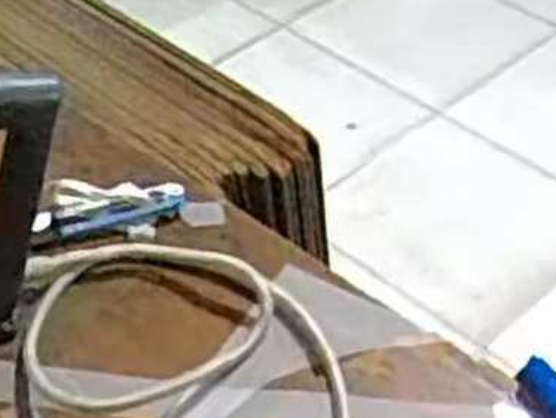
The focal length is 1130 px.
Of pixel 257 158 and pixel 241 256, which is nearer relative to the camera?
pixel 241 256

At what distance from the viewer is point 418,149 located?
202.2cm

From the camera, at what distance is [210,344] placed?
634 millimetres

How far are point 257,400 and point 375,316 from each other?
94 mm

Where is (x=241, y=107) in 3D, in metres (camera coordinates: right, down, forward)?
(-0.026, -0.072, 0.796)

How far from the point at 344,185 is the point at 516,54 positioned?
55.4 centimetres

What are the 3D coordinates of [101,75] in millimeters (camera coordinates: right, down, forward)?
(-130, -99, 825)

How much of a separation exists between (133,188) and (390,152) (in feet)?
4.433

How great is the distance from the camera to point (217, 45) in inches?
92.76

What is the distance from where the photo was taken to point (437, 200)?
1.940 metres

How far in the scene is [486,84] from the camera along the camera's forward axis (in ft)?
7.244

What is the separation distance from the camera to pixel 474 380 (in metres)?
0.610

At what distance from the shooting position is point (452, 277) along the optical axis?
183.2cm

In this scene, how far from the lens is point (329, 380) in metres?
0.610

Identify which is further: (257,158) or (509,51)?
(509,51)

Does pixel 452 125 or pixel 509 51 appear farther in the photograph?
pixel 509 51

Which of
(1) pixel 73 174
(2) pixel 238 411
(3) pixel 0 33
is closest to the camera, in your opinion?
(2) pixel 238 411

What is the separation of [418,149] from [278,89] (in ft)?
1.015

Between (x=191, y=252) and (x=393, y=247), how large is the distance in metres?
1.219

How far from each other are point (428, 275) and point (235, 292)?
1219 millimetres

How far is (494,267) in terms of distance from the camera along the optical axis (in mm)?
1854

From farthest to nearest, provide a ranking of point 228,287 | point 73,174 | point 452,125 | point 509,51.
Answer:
point 509,51 > point 452,125 > point 73,174 > point 228,287

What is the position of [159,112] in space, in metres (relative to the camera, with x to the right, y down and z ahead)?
(-0.083, -0.068, 0.783)
